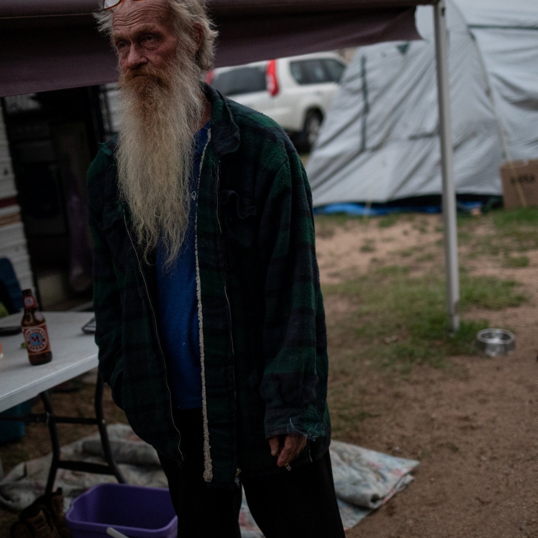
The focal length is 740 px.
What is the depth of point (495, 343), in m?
4.816
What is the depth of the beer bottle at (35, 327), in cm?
297.9
